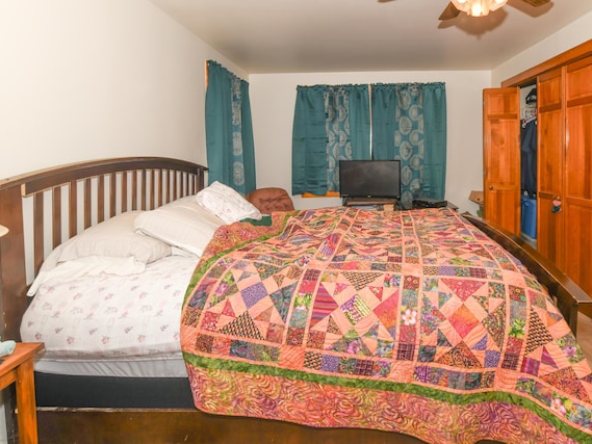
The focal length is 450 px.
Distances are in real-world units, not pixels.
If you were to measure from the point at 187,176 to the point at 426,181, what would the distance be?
3154 mm

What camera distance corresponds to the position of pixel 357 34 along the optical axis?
386 centimetres

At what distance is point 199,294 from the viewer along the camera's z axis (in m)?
1.70

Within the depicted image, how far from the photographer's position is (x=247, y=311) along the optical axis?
5.39 feet

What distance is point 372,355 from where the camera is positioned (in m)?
1.54

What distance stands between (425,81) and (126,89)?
4.00 meters

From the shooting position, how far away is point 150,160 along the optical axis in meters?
2.86

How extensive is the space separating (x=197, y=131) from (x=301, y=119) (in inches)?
79.4

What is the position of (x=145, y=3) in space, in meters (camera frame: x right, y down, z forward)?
(-1.00, -1.44, 2.96)

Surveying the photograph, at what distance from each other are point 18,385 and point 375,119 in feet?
16.1

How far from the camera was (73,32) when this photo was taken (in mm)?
2242

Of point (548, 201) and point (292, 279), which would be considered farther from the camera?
point (548, 201)

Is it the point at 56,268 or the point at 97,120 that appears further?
the point at 97,120

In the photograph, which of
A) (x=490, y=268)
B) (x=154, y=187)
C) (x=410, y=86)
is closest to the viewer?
(x=490, y=268)

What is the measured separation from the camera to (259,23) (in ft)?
11.5

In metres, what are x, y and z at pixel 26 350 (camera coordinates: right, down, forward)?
(-0.82, 0.39, 1.37)

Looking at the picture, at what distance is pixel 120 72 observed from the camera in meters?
2.66

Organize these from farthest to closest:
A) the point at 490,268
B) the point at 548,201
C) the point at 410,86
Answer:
the point at 410,86
the point at 548,201
the point at 490,268

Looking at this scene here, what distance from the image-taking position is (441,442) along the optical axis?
4.85ft

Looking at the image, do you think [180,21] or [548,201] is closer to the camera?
[180,21]

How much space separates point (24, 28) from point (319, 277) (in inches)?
64.3

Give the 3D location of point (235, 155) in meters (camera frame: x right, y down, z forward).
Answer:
(-0.63, -0.70, 4.69)

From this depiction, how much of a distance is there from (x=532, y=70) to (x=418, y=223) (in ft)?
8.23
